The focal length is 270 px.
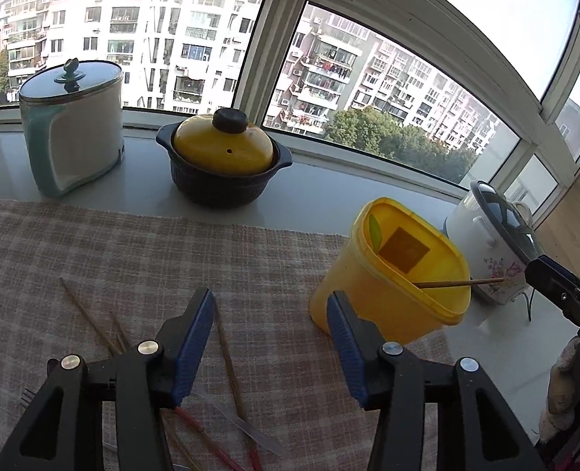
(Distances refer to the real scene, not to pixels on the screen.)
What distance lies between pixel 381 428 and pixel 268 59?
19.08 inches

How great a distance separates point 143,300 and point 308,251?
0.229 metres

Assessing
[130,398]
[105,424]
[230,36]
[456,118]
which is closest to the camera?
[130,398]

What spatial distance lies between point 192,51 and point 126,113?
0.179 metres

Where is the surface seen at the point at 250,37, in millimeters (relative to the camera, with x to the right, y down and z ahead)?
(-62, -346, 384)

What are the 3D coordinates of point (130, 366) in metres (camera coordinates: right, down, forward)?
(-0.044, 0.038, 0.061)

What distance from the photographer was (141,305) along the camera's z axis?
0.251m

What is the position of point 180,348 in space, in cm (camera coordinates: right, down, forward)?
(-3.3, 3.5, 7.4)

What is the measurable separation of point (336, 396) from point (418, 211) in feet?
1.610

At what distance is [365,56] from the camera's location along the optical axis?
44.2cm

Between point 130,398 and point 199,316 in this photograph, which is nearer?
point 130,398

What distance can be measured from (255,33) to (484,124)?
673 mm

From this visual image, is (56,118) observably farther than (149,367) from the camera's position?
Yes

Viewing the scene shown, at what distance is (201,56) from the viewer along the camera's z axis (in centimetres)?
39.8

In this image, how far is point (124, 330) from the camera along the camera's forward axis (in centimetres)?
22.4

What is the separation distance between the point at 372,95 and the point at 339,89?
0.079 metres

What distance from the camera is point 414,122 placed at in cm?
58.2

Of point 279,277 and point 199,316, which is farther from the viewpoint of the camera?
point 279,277

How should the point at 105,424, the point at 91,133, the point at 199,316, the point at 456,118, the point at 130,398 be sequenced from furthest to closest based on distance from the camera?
1. the point at 456,118
2. the point at 91,133
3. the point at 105,424
4. the point at 199,316
5. the point at 130,398

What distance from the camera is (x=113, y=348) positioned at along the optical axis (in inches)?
8.18

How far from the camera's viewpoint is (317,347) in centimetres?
29.6

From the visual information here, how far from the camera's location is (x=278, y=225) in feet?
1.324

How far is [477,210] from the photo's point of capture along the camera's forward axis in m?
0.436
